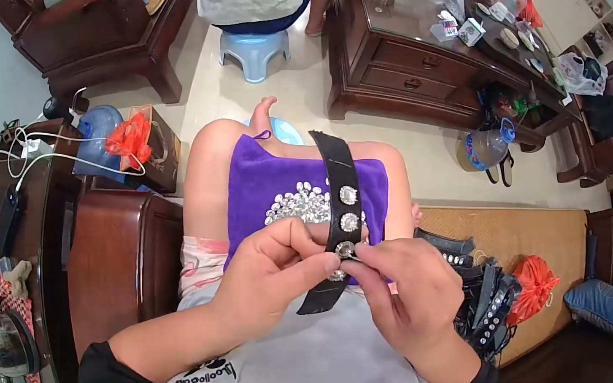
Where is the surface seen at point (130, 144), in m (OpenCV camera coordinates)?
(-0.496, -0.137, 0.602)

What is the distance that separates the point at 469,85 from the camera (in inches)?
34.23

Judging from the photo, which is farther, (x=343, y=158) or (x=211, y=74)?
(x=211, y=74)

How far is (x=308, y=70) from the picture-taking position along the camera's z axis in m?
1.24

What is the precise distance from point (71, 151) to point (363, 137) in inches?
41.80

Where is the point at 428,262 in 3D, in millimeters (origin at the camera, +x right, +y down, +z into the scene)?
(82, 47, 156)

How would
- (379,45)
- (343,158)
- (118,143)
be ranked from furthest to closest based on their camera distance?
1. (379,45)
2. (118,143)
3. (343,158)

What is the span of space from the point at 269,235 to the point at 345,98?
2.885ft

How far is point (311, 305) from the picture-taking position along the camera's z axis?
216 mm

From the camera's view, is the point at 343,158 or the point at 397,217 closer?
the point at 343,158

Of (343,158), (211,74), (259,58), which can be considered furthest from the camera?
(211,74)

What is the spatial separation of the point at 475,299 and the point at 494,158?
751 millimetres

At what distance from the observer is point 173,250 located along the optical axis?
15.91 inches

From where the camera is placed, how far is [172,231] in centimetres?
40.3

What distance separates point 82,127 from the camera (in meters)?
0.56

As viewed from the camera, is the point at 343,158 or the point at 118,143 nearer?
the point at 343,158

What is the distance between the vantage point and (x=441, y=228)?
1.978ft

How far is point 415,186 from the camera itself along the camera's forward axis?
1180 millimetres

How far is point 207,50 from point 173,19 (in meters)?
0.30

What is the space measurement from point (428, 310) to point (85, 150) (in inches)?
34.72

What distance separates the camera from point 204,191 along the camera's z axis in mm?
398

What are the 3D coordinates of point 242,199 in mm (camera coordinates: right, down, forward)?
(-98, 12, 391)

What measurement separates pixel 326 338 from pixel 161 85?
1.06m
